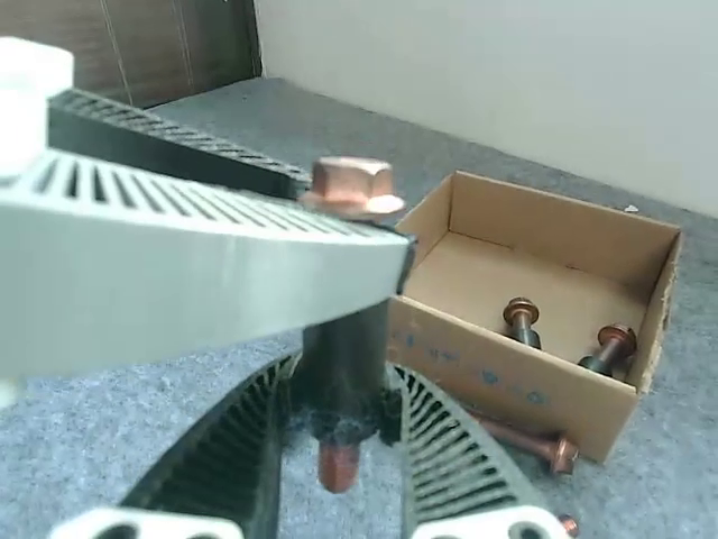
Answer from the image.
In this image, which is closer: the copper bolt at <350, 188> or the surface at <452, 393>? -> the copper bolt at <350, 188>
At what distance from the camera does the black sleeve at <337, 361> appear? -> approx. 10.3 centimeters
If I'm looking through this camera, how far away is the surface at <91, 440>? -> approx. 25.7 centimeters
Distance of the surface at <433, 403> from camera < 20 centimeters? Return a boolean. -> true
